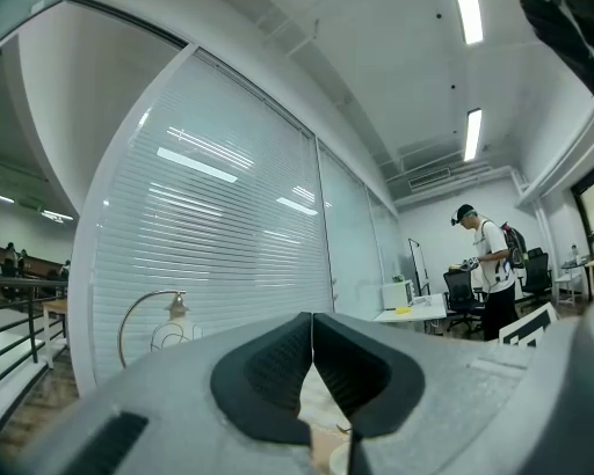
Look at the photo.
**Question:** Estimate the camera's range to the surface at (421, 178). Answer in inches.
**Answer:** 113.6

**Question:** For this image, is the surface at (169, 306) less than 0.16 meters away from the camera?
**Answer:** No

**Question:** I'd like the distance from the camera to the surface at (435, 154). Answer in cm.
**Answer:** 261.5

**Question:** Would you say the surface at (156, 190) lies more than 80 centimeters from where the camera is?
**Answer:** No

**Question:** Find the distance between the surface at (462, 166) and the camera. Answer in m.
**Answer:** 2.462

